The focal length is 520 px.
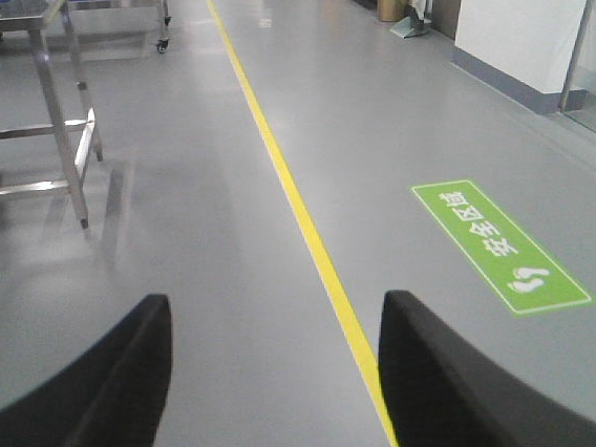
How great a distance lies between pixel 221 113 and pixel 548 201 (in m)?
1.64

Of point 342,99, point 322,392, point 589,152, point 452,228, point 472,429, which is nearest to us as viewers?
point 472,429

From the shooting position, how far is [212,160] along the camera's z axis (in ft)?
7.66

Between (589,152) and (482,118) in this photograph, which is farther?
(482,118)

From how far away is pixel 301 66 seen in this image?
344.8 centimetres

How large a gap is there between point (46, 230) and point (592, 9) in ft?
8.39

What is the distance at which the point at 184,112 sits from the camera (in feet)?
9.18

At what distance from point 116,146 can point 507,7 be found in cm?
219.7

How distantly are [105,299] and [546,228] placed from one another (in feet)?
4.94

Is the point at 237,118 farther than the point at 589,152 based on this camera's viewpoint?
Yes

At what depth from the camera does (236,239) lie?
182.9 cm

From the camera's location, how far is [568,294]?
1.60 meters

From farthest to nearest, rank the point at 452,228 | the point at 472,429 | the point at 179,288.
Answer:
the point at 452,228 → the point at 179,288 → the point at 472,429

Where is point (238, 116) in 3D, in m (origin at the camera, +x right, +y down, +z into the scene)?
(-0.317, -0.573, 2.745)

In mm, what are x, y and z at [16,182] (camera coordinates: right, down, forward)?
(-1204, -177, 2181)

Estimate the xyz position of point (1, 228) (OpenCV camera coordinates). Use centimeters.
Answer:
(-109.9, 1.7, 189.9)

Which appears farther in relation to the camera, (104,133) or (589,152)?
(104,133)

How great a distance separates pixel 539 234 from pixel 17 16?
6.003 feet

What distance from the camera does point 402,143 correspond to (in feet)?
8.05

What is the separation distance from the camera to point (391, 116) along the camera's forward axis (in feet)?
8.93

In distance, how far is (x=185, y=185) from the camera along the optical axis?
84.41 inches

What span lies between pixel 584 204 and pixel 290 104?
5.059 feet

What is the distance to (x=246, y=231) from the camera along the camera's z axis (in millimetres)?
1872
